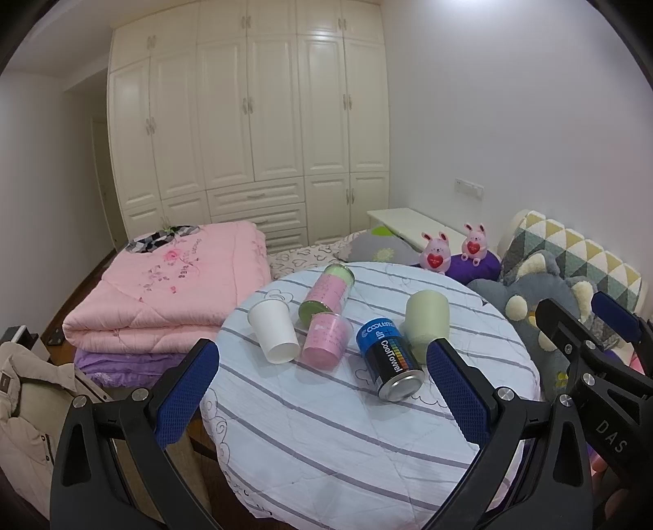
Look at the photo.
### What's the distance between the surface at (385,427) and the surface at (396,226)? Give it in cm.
about 144.6 centimetres

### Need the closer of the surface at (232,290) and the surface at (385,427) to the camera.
the surface at (385,427)

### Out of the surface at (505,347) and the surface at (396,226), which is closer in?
the surface at (505,347)

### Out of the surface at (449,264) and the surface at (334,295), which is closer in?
the surface at (334,295)

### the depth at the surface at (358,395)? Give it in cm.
about 30.5 centimetres

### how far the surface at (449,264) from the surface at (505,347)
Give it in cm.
about 52.1 centimetres

